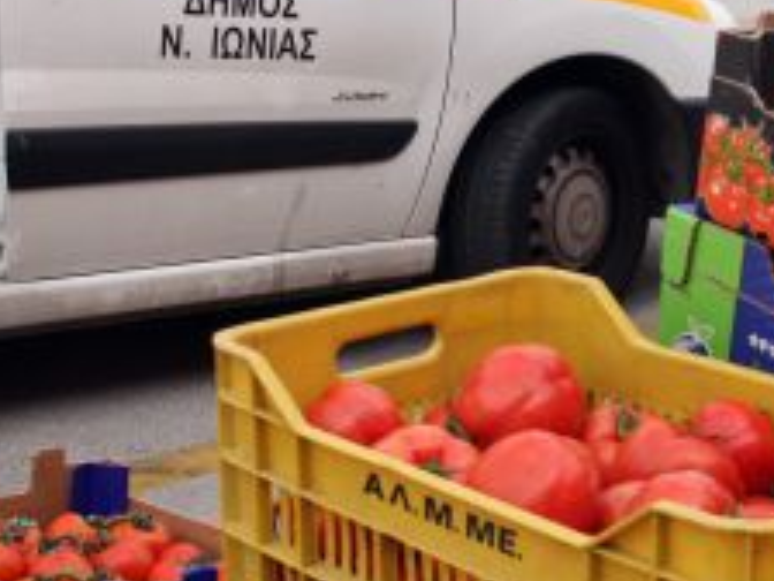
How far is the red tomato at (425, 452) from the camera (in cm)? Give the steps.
Edge pixels: (386, 434), (468, 472)
Physical size ≈ 10.1 cm
Size in the image = √((468 − 386)² + (472 − 434)²) = 90 px
Focal length ≈ 1830 px
Distance = focal length × physical size ÷ size in the image = 1830 × 10.1 ÷ 90 = 205.4 cm
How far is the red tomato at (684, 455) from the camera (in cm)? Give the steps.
Edge pixels: (615, 463), (742, 482)
Physical size ≈ 14.8 cm
Size in the image = √((742 − 615)² + (482 − 463)²) = 128 px
Distance = focal length × physical size ÷ size in the image = 1830 × 14.8 ÷ 128 = 211.6 cm
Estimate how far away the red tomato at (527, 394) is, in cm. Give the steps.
Edge pixels: (451, 403), (588, 402)
Physical size ≈ 17.1 cm
Size in the image = √((588 − 451)² + (403 − 402)²) = 137 px
Distance = focal length × physical size ÷ size in the image = 1830 × 17.1 ÷ 137 = 228.4 cm
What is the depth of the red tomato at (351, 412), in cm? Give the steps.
Edge pixels: (321, 394), (400, 427)
Physical size ≈ 10.1 cm
Size in the image = √((400 − 321)² + (427 − 394)²) = 86 px
Distance = focal length × physical size ÷ size in the image = 1830 × 10.1 ÷ 86 = 214.9 cm
